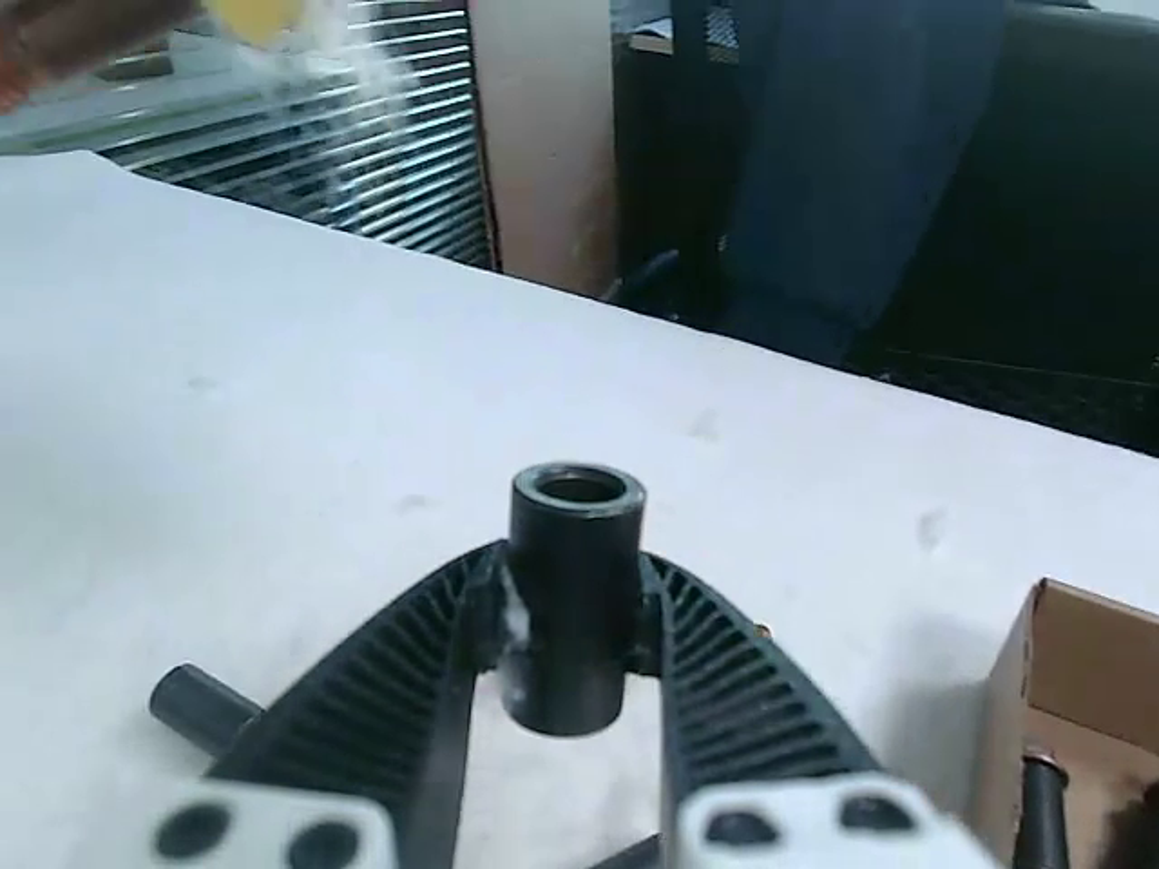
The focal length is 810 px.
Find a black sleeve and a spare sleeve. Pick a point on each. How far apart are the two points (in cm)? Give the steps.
Black sleeve: pixel (574, 580), depth ≈ 11.5 cm
Spare sleeve: pixel (200, 703), depth ≈ 23.5 cm
Gap in the image plane ≈ 12.4 cm
Depth gap = 23.5 - 11.5 = 12.0 cm
Straight-line distance = √(gap in the image plane² + depth gap²) = √(12.4² + 12.0²) = 17.3 cm
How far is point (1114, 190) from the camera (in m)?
0.47
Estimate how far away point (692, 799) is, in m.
0.08
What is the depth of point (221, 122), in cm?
82.4
